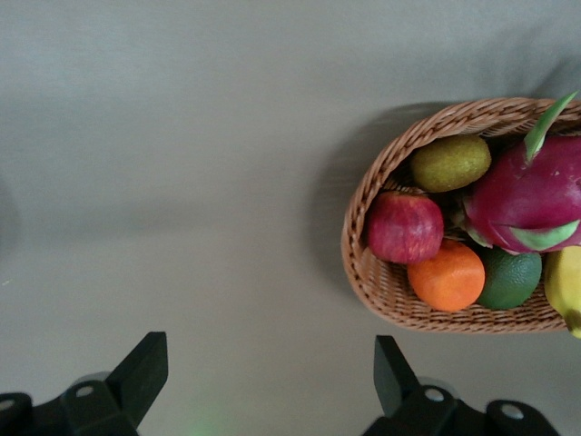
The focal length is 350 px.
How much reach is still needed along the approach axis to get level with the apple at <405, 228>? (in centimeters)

about 14.5 cm

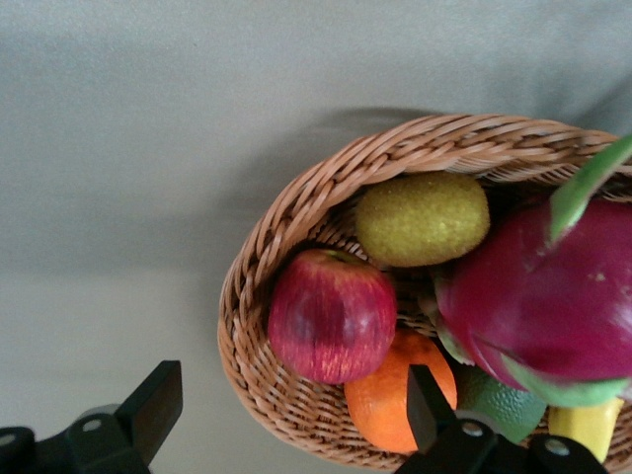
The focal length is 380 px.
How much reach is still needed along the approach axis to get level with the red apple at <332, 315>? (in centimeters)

about 2.2 cm

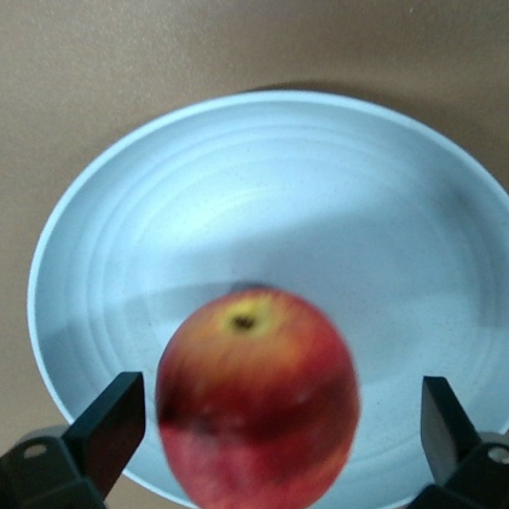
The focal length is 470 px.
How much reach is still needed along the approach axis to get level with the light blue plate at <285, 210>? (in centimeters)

about 2.8 cm

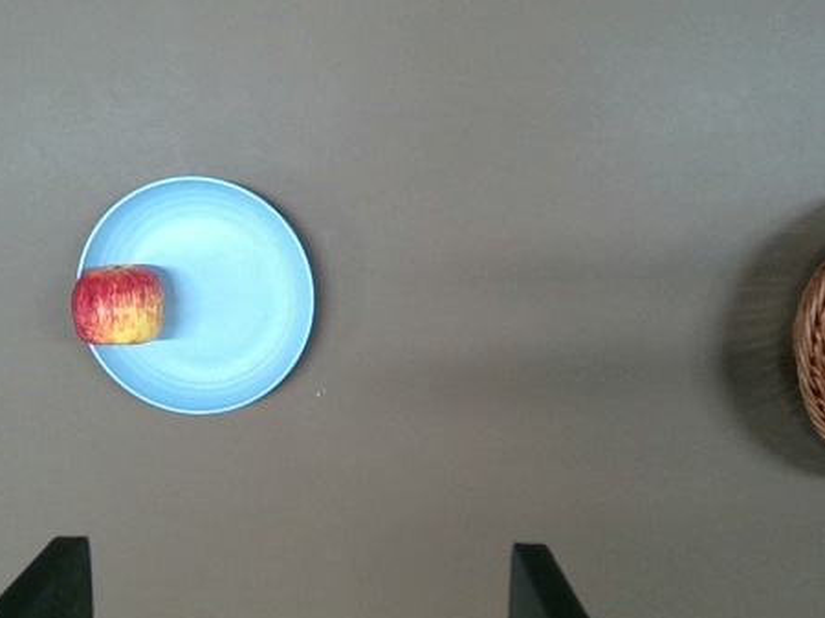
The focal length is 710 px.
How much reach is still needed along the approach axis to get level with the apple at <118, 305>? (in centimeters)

about 38.8 cm

